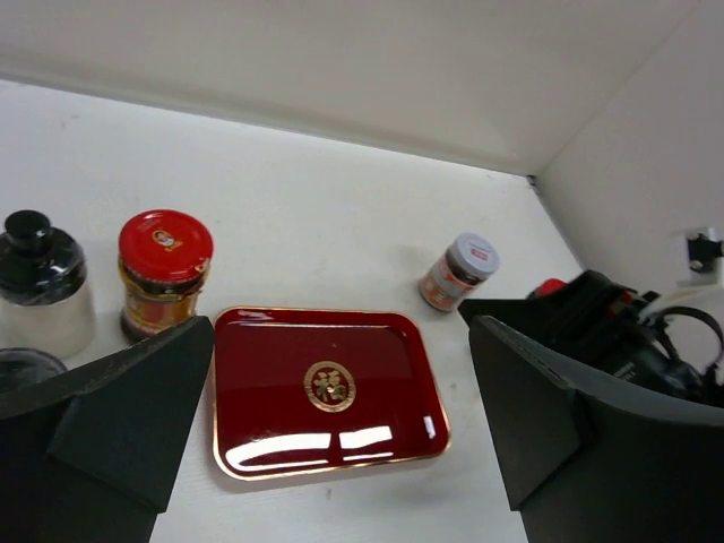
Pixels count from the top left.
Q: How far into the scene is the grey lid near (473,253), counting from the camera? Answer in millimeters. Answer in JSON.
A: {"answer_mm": 527}
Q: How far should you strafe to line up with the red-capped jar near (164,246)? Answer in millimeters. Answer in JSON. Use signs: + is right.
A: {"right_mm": -133}
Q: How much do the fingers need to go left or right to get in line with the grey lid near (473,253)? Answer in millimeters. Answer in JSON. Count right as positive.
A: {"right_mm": 148}
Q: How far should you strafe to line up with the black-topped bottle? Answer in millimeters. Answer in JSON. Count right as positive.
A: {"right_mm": -214}
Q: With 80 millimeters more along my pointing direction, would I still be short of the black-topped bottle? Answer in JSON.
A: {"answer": true}
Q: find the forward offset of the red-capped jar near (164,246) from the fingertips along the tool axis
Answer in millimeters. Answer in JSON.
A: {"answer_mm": 139}
